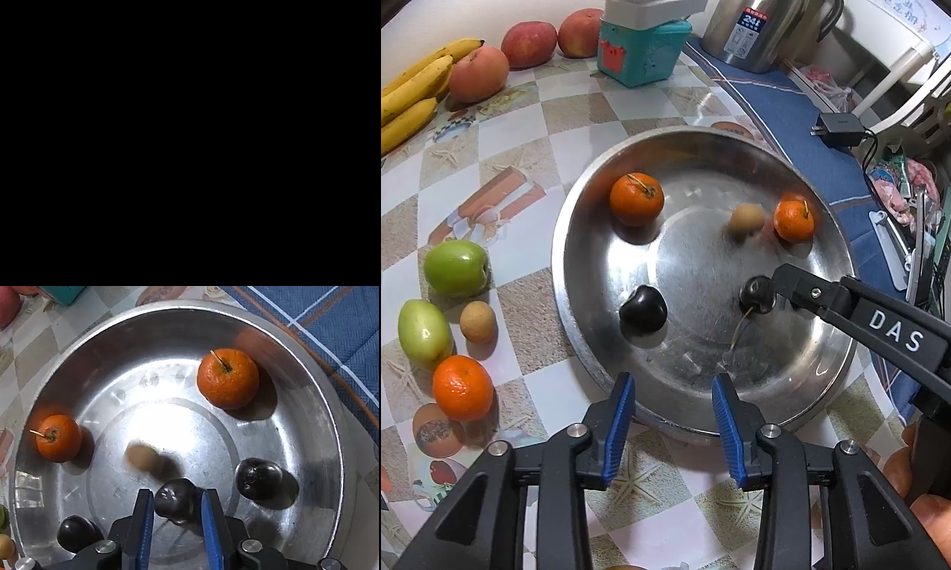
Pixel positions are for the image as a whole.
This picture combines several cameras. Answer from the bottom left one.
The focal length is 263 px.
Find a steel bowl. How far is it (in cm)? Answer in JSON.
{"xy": [326, 409], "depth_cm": 11.3}
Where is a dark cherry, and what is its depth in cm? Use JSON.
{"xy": [174, 499], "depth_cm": 14.4}
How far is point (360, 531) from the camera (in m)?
0.115
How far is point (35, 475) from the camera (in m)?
0.192
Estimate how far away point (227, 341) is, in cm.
16.0
